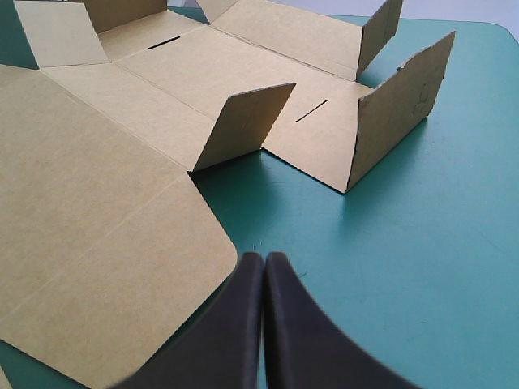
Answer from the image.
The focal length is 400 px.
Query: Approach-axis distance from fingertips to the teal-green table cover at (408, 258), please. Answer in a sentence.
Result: Along the gripper's pointing direction, the teal-green table cover at (408, 258) lies ahead of the fingertips by 171mm.
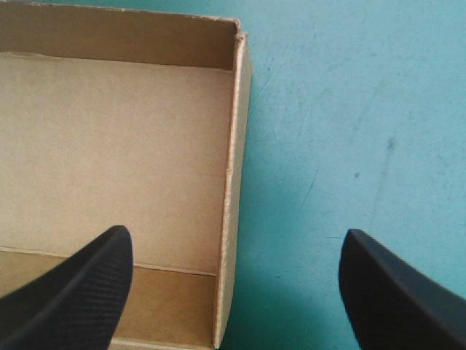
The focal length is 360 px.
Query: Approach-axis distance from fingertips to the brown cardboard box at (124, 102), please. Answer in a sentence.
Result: Along the gripper's pointing direction, the brown cardboard box at (124, 102) lies ahead of the fingertips by 210mm.
